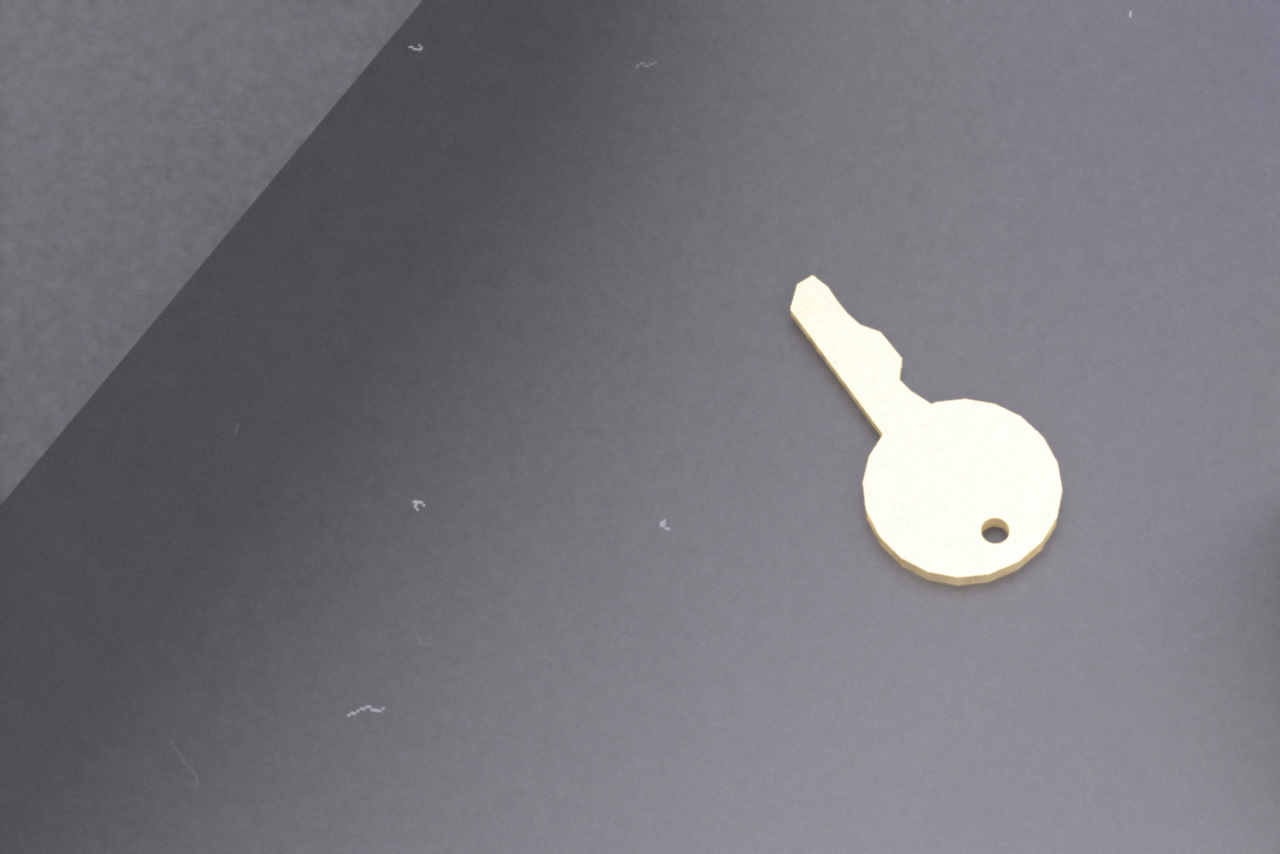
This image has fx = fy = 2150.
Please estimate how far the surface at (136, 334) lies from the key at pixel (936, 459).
about 4.8 inches
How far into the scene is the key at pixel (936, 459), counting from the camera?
about 11.8 inches
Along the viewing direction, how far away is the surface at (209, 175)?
about 12.8 inches
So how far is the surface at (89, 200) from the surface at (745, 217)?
about 3.8 inches
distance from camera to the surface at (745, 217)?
about 12.8 inches
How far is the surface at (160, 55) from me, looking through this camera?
about 11.9 inches
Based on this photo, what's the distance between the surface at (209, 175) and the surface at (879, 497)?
about 4.4 inches
